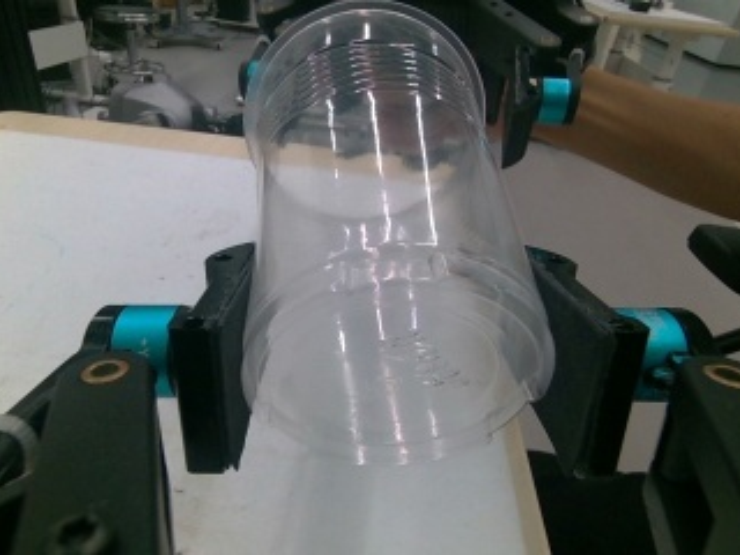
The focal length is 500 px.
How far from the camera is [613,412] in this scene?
0.080 m

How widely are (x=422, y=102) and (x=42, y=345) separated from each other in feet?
0.908

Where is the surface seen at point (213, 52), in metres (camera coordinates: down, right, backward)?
(-1.670, -1.160, -3.642)

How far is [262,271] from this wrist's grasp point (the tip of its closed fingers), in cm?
3.3

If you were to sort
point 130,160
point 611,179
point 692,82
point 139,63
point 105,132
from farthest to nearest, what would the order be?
point 692,82 → point 139,63 → point 611,179 → point 105,132 → point 130,160

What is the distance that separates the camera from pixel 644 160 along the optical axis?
0.337m

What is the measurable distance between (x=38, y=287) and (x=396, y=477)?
26.1 cm

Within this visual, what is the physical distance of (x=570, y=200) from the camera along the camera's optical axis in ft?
7.223

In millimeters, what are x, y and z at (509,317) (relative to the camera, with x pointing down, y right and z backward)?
(6, 22, -82)

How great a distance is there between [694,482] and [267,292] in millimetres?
69

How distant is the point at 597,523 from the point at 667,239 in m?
1.921

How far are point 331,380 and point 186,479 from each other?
17.5 centimetres

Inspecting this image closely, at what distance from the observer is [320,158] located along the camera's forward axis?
98 mm

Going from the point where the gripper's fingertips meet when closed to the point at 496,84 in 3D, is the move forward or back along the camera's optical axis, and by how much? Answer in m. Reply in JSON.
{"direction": "forward", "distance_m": 0.082}

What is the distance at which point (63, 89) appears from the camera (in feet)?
8.044

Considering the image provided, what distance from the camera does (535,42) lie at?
0.183 metres

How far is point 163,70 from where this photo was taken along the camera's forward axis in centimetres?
273.0

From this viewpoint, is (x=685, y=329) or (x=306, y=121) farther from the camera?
(x=306, y=121)

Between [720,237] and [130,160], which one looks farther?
[130,160]

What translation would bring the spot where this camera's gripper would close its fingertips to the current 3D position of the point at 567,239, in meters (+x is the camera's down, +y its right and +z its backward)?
(-0.146, 0.714, -1.759)

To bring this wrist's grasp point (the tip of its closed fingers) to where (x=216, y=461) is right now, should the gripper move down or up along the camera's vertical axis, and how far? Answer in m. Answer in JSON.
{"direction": "down", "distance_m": 0.024}

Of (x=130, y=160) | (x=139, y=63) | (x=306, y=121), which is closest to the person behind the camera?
(x=306, y=121)

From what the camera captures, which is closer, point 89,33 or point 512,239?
point 512,239

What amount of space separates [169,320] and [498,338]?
0.054 meters

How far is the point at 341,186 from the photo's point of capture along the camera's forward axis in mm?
92

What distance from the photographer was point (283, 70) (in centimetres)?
13.1

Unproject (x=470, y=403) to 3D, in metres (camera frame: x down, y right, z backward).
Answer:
(0.022, 0.018, -0.090)
